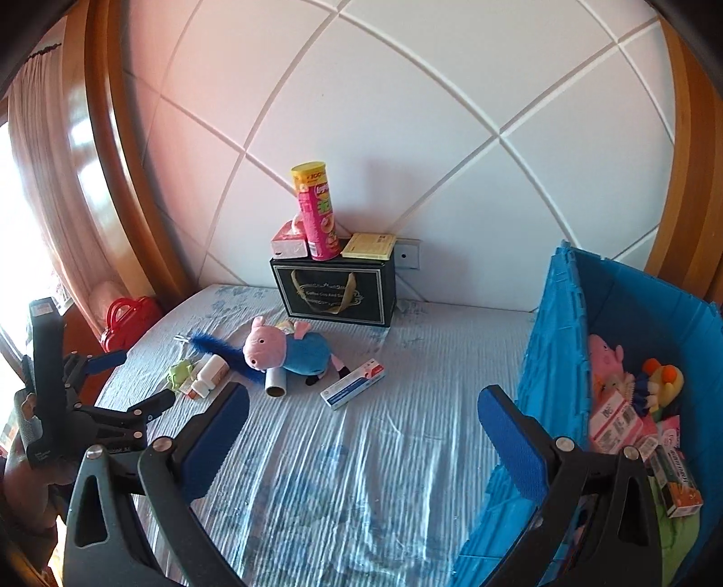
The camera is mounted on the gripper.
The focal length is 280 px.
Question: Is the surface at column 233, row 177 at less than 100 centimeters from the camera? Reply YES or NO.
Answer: YES

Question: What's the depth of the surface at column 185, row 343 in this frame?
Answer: Estimated at 71.2 centimeters.

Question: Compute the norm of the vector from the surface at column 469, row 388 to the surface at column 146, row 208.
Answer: That's roughly 108.7 centimeters.

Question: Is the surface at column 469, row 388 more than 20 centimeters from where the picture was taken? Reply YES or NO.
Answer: YES

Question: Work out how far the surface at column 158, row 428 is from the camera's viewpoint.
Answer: Around 49.3 centimeters.

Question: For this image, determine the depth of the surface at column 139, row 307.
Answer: Approximately 82.5 centimeters.

